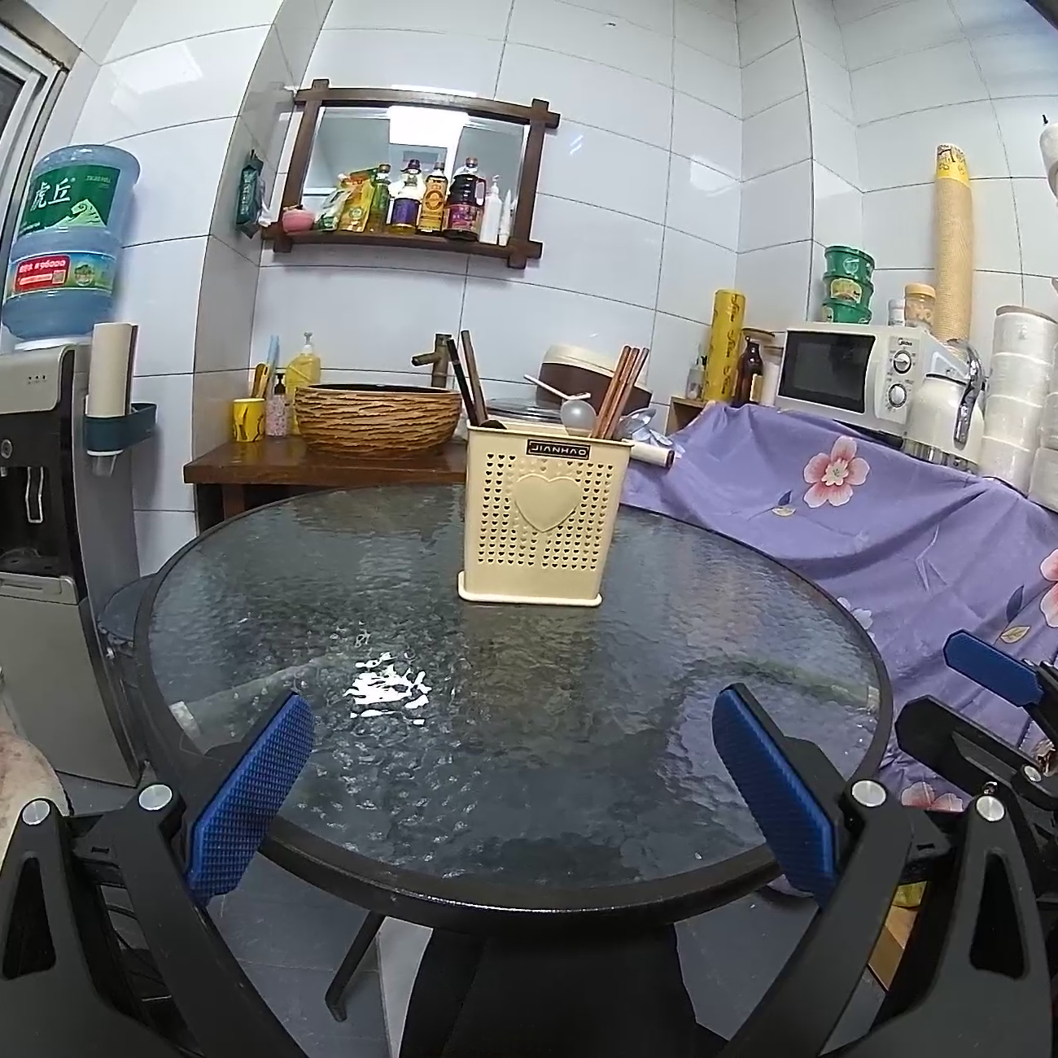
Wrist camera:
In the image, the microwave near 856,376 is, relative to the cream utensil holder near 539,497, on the right.
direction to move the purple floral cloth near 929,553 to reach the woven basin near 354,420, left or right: left
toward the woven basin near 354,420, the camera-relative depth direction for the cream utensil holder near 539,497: farther
